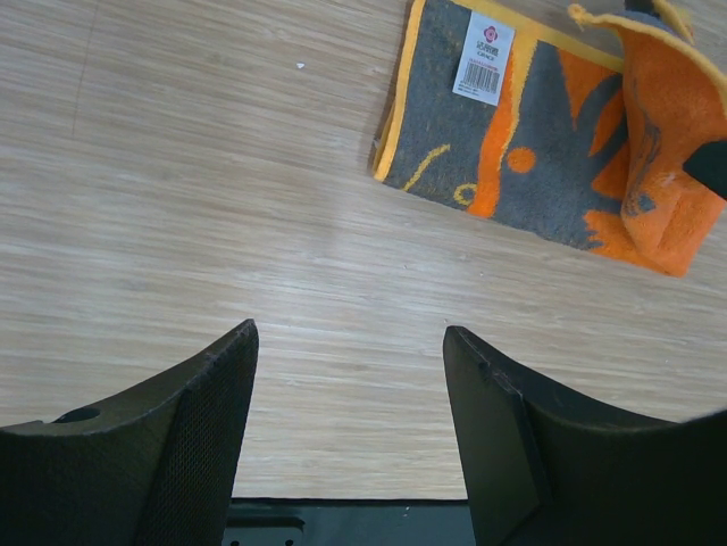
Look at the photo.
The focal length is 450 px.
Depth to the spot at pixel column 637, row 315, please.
36.6 centimeters
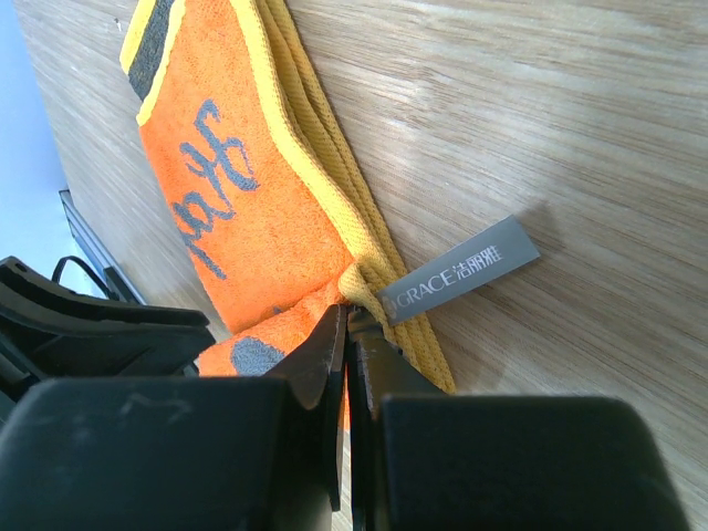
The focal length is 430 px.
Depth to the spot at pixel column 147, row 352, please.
25.6 centimeters
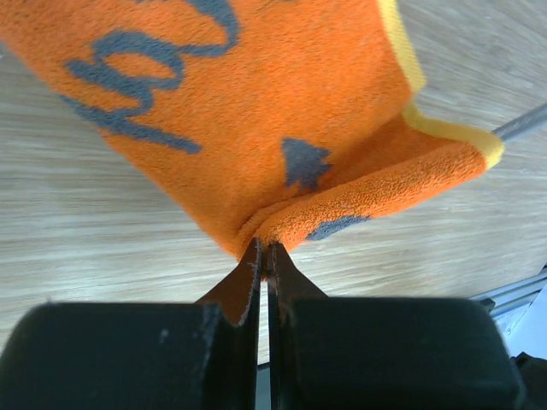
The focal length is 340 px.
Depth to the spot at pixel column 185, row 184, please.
14.2 centimeters
